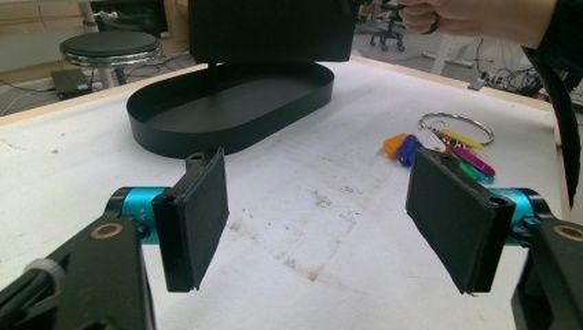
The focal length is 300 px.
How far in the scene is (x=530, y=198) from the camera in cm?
8.0

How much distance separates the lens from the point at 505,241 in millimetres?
70

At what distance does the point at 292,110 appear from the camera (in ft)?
1.17

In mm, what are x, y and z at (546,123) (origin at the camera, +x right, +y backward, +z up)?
(363, -421, 60)

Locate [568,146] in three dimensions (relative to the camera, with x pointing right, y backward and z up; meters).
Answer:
(0.328, -0.351, 0.022)

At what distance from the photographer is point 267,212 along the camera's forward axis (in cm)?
23.9

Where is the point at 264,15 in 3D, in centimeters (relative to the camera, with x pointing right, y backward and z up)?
(-3.0, -32.9, 16.5)

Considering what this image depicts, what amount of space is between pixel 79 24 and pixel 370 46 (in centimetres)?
268.1

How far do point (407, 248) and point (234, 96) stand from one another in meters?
0.31

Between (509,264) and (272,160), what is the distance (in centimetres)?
21.0

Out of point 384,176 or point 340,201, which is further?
point 384,176

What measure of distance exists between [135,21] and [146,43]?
1674mm

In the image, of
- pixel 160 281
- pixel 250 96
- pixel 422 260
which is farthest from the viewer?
pixel 250 96

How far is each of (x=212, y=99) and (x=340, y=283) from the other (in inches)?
12.13

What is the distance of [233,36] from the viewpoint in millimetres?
338

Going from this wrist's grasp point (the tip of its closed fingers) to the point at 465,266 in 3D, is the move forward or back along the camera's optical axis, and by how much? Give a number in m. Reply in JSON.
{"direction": "back", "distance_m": 0.037}

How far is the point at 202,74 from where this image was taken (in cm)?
41.2

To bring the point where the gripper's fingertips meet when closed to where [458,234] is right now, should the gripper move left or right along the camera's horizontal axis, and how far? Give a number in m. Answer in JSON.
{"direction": "right", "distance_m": 0.036}

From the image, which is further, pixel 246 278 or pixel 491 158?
pixel 491 158

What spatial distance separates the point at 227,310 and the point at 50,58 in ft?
6.55

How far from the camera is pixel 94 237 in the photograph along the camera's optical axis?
0.207 ft

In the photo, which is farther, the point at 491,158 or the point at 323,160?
the point at 491,158

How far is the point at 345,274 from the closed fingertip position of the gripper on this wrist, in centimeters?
10.9

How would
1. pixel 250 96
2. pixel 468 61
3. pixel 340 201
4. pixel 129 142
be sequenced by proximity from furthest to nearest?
1. pixel 468 61
2. pixel 250 96
3. pixel 129 142
4. pixel 340 201

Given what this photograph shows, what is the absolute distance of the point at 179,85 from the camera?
1.283ft

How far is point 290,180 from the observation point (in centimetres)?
27.6

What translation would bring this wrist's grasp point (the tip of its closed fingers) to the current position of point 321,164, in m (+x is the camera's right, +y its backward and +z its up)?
(0.020, -0.186, 0.008)
